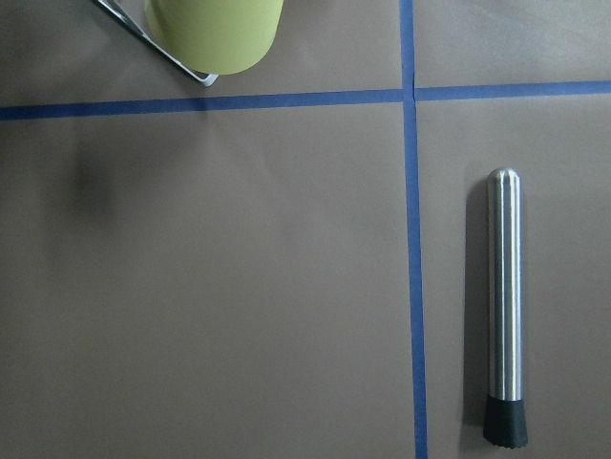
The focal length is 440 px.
**Estimate how far from the lens the steel muddler at (502, 306) is. I need it in inches. Answer in JSON.**
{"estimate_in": 13.4}

**So how far away from us is point (244, 80) in this picture? I need it in inches. Answer in JSON.**
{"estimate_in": 13.3}

**Estimate the distance from the camera to point (67, 107). I need it in inches. Answer in JSON.**
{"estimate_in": 13.2}

**Looking at this photo, what's the depth of point (562, 101)? I need it in inches. Answer in JSON.**
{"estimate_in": 13.5}

**How far off is point (562, 101) from the steel muddler at (502, 306)? I need it in inches. Answer in JSON.**
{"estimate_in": 6.5}

**What's the spatial distance between point (471, 331) and point (67, 107)? I need it in inches. Answer in JSON.**
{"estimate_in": 14.0}

